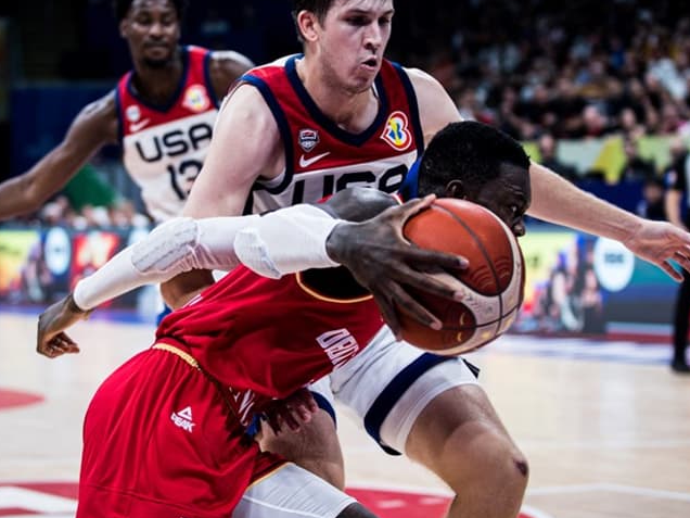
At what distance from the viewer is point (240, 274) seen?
3231mm

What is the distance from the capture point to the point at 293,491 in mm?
3128

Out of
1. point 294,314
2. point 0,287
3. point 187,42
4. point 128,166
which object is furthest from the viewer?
point 187,42

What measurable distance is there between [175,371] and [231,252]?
1.14 feet

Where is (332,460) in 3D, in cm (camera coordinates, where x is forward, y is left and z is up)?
(362, 3, -51)

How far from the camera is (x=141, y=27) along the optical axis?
597cm

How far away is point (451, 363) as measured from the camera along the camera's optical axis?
3.83 m

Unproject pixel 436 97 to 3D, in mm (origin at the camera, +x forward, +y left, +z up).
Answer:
(3742, -241, 425)

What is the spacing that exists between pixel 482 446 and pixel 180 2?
314 centimetres

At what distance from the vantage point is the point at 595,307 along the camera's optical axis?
13.0 metres

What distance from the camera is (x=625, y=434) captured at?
8177 millimetres

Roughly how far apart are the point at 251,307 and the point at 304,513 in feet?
1.51

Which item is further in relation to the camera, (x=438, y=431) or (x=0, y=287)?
(x=0, y=287)

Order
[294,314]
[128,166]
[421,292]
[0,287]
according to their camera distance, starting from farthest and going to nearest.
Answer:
[0,287], [128,166], [294,314], [421,292]

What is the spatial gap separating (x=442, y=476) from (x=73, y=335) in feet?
37.9

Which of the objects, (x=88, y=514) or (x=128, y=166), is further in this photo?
(x=128, y=166)

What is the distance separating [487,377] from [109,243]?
6690 millimetres

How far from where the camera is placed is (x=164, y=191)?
6.16 metres

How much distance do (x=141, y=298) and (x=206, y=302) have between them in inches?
553

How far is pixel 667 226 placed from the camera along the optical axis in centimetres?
350

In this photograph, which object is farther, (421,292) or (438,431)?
(438,431)

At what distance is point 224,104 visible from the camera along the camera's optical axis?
142 inches

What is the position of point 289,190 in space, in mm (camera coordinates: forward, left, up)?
(3562, 140, 171)
